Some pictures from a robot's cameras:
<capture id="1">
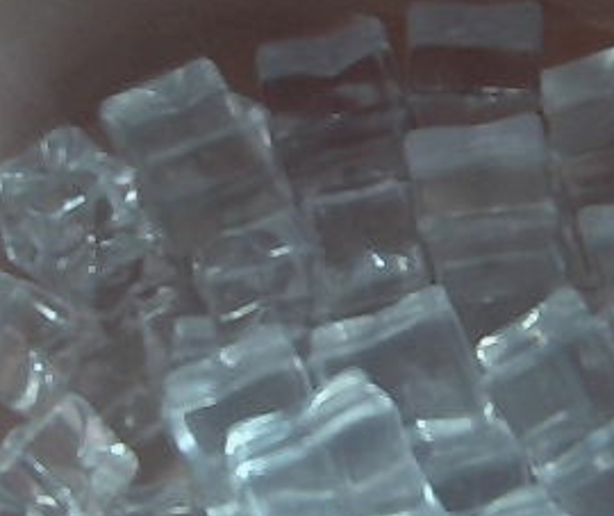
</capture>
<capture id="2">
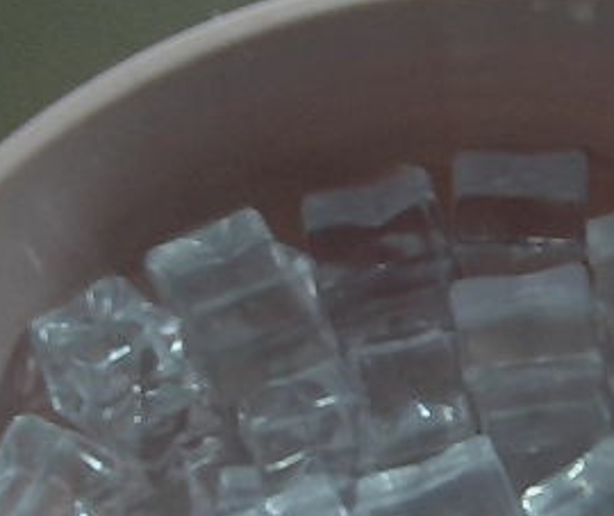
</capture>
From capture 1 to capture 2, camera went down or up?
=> up
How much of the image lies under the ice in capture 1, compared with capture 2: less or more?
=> more
